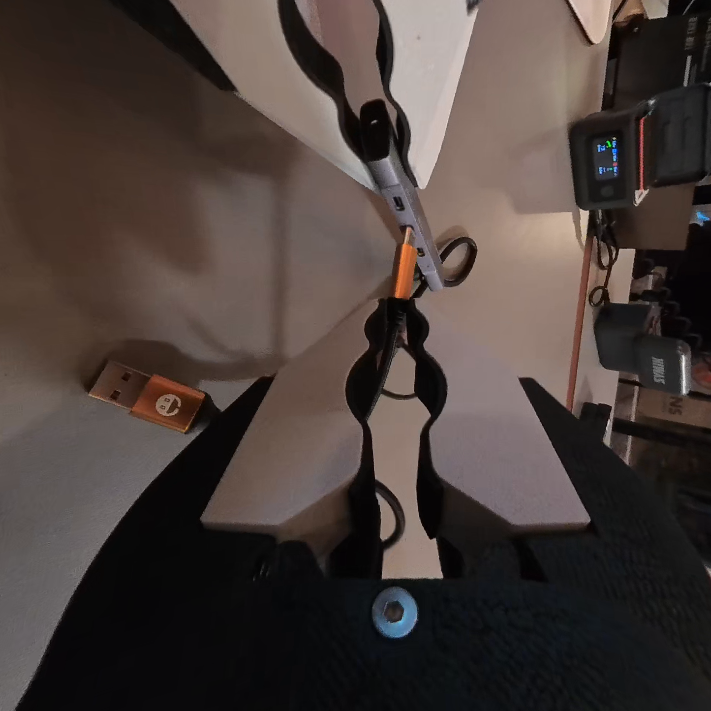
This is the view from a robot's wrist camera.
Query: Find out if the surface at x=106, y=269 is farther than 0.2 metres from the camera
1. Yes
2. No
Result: 2
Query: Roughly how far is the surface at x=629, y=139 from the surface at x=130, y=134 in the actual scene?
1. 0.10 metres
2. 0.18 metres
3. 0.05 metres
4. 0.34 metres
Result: 4
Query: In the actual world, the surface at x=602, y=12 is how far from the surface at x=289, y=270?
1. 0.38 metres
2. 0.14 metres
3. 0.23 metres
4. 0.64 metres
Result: 1
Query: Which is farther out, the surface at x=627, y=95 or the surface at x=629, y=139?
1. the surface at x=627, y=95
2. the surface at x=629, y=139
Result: 1
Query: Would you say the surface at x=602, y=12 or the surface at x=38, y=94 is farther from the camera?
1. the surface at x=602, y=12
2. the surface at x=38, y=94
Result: 1
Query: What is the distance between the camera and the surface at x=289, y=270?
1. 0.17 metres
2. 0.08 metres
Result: 1
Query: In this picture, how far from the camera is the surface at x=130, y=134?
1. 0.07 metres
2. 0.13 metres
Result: 2
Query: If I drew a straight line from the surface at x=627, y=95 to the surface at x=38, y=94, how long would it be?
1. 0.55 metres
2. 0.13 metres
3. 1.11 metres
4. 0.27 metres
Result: 1
